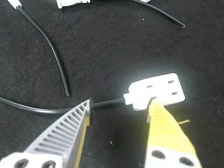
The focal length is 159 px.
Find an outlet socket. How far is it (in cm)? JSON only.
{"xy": [155, 91], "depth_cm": 15.1}
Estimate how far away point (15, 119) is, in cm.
15.2
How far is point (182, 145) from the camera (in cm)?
8.1
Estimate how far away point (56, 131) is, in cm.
8.7
